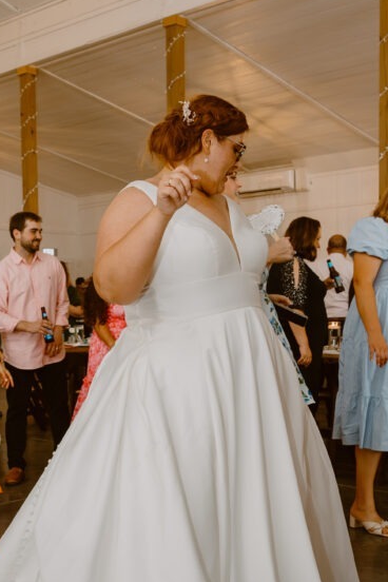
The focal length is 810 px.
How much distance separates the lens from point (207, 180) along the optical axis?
2.11 metres

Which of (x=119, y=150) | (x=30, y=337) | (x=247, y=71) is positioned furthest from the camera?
(x=119, y=150)

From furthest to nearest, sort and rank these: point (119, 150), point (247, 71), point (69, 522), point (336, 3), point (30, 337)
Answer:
point (119, 150) → point (247, 71) → point (336, 3) → point (30, 337) → point (69, 522)

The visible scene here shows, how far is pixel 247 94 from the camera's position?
32.9 ft

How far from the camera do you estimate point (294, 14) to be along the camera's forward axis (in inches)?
318

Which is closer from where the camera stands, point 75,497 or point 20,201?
point 75,497

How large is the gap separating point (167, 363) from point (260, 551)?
0.50 m

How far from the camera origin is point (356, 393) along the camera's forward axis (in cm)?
388

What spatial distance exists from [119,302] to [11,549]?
29.3 inches

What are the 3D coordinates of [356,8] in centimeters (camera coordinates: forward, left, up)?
(791, -150, 261)

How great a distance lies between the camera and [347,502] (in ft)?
14.3

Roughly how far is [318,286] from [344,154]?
7.95 m

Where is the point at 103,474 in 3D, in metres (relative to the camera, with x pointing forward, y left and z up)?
(1.90, 0.22, -0.44)

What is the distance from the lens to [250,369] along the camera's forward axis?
201 centimetres

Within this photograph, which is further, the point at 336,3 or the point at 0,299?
the point at 336,3

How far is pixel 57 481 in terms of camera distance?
1979 mm

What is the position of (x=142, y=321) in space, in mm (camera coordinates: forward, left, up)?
(2038, 129, -76)

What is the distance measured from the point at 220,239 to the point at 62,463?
0.69 metres

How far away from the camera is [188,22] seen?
8212 millimetres

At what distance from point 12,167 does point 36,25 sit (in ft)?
18.3

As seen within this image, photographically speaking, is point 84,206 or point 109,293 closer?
point 109,293

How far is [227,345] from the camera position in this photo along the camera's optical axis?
6.55 feet

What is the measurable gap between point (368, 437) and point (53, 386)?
2179 millimetres
